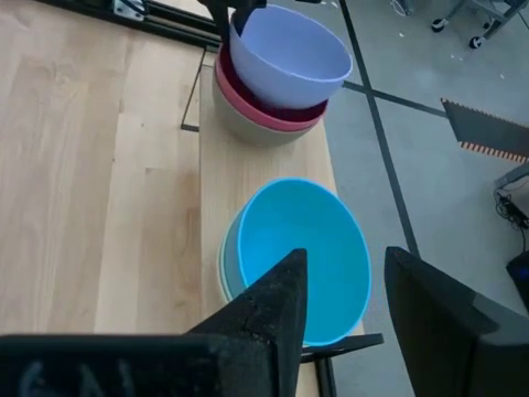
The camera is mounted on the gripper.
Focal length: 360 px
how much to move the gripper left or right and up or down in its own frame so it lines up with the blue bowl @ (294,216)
Left by 2.5 centimeters, down by 8.8 centimeters.
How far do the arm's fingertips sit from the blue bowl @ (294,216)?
26.0 centimeters.
